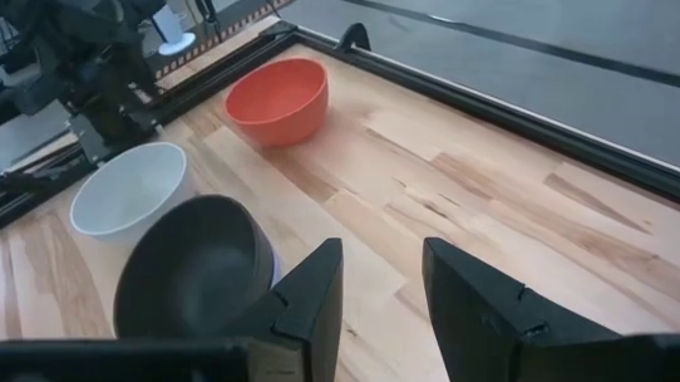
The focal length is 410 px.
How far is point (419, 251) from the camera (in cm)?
41.5
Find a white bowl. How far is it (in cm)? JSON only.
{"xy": [137, 186], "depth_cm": 55.5}
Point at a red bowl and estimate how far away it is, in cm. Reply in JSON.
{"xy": [276, 103], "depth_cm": 63.5}
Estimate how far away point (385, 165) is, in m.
0.510
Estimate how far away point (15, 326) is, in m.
0.482
